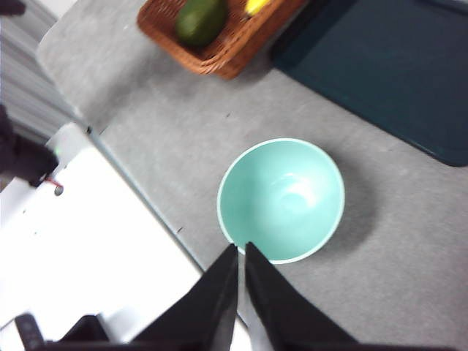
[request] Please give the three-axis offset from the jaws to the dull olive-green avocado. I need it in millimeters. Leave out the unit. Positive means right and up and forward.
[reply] (-53, +105, +391)
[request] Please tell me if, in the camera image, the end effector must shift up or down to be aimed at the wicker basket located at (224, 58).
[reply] up
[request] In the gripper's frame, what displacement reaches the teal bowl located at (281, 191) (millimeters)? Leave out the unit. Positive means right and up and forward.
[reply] (+46, -76, +225)
